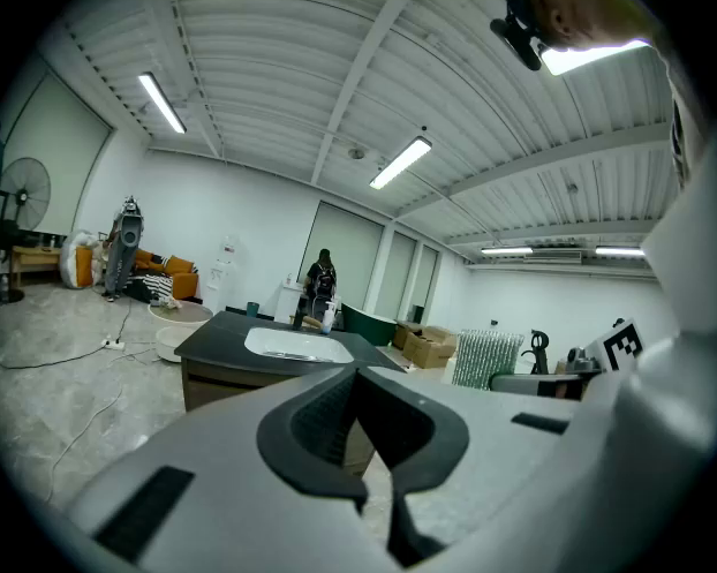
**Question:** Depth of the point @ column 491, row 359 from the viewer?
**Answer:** Looks like 18 centimeters.

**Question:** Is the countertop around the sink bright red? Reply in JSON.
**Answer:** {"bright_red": false, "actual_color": "dark grey or black"}

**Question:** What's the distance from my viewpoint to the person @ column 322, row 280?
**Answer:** Close to 257 centimeters.

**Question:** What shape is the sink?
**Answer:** Rectangular with rounded corners

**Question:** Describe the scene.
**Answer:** A wrist or gripper camera looks across a large white-walled room with a ribbed metal ceiling and strip lights. A dark counter with a white sink stands just beyond the gripper's black fingers, with cardboard boxes to its right. Further back are people, orange seating and a large fan on the left.

